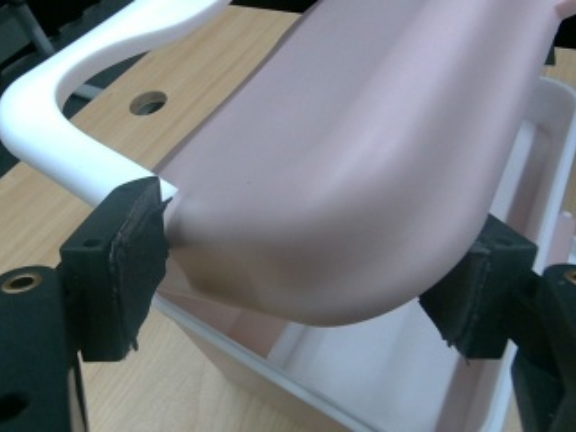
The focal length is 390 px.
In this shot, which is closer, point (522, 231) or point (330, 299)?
point (330, 299)

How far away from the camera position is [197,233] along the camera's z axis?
0.300ft

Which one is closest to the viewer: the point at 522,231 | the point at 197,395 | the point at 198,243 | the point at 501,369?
the point at 198,243

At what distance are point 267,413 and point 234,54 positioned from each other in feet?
1.470

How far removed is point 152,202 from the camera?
0.301ft

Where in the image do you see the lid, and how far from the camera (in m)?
[359, 135], 0.073 m

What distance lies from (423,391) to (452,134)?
126mm

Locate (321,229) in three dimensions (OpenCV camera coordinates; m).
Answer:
(0.006, 0.002, 0.070)

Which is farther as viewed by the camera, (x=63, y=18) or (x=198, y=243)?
(x=63, y=18)

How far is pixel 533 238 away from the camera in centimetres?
18.2

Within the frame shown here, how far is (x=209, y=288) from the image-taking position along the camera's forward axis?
0.099 m

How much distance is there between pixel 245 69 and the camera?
50.5 centimetres

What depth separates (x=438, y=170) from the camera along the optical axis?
7.6 cm

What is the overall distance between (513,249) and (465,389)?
108 mm

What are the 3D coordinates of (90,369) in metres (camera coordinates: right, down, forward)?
(-0.149, 0.117, 0.283)

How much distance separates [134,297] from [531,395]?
0.243ft

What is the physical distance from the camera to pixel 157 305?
0.558 feet

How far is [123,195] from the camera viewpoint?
88mm
